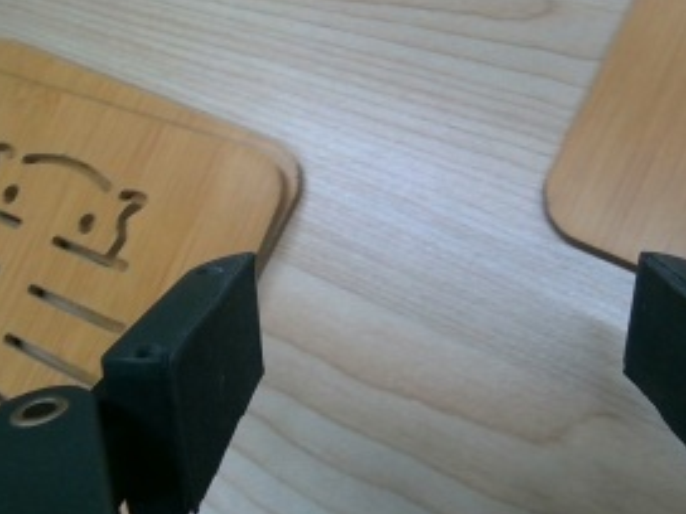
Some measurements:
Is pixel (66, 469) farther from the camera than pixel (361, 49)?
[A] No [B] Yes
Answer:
A
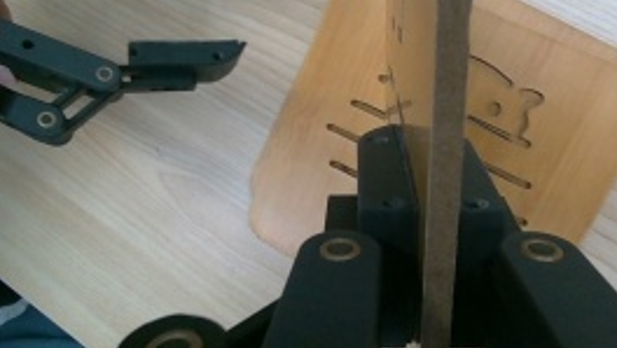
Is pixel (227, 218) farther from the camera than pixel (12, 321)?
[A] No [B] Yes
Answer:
A
